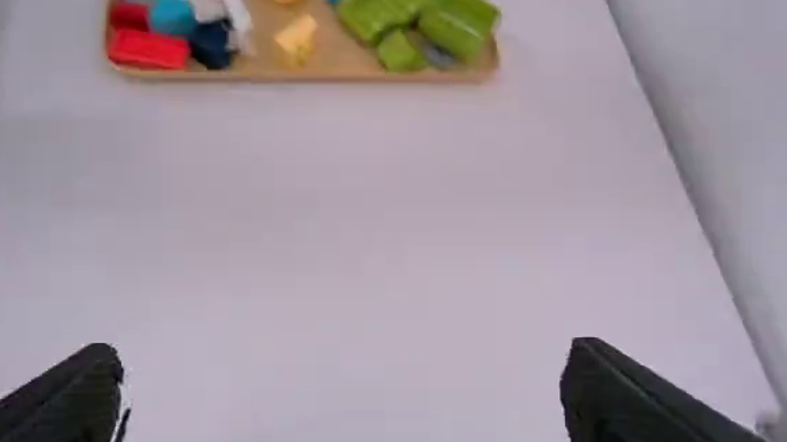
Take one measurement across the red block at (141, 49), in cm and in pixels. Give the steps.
Real size ~ 6.7 cm
Edge pixels: (109, 43), (188, 58)
Size in the image = sqrt((188 - 109)**2 + (58 - 43)**2) = 80 px
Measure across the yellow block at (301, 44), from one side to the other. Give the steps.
Real size ~ 3.6 cm
Edge pixels: (291, 23), (309, 59)
Size in the image = sqrt((309 - 291)**2 + (59 - 23)**2) = 40 px
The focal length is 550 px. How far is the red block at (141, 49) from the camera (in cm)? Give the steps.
Distance = focal length * real size / size in the image = 550 * 6.7 / 80 = 46.1 cm
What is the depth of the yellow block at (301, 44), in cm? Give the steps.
Distance = focal length * real size / size in the image = 550 * 3.6 / 40 = 49.5 cm
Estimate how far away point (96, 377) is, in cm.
8.7
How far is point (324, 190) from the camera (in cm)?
46.1
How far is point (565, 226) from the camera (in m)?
0.48
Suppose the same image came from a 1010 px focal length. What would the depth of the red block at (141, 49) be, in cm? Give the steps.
Distance = focal length * real size / size in the image = 1010 * 6.7 / 80 = 84.6 cm
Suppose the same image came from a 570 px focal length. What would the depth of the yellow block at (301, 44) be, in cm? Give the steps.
Distance = focal length * real size / size in the image = 570 * 3.6 / 40 = 51.3 cm
